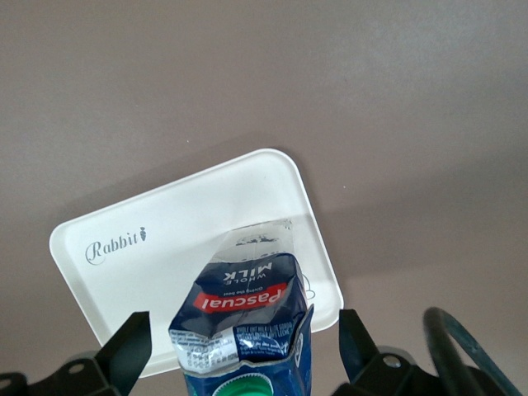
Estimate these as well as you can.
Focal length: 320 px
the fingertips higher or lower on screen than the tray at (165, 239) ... lower
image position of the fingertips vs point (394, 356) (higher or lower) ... higher
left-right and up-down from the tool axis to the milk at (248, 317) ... 0.2 cm to the right and 0.1 cm down
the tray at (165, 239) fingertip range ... 22.2 cm
